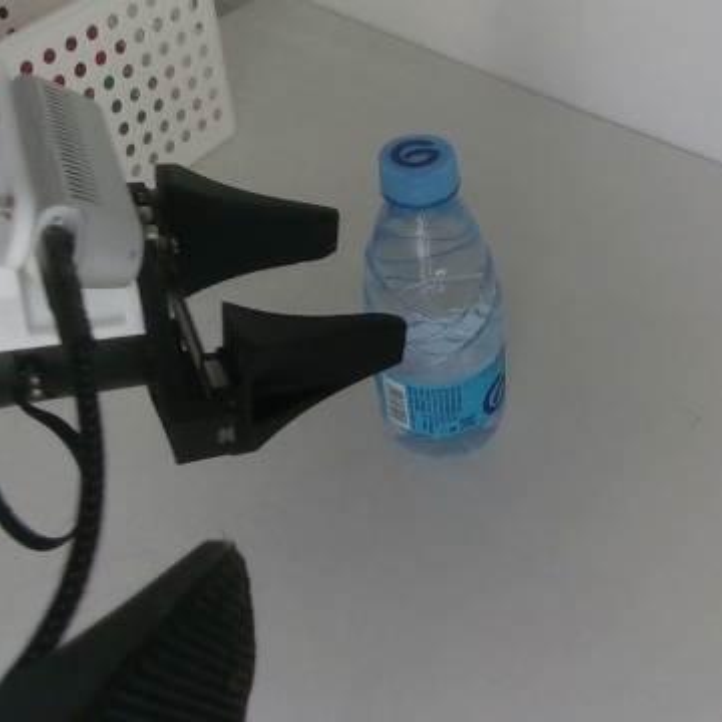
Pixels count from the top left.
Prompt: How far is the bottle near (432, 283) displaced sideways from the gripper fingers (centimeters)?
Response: 2.7 centimeters left

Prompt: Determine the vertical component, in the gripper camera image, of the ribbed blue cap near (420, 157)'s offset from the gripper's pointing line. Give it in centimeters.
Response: 2.2 centimeters up

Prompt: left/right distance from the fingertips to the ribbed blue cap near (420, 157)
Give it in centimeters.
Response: 3.1 centimeters left

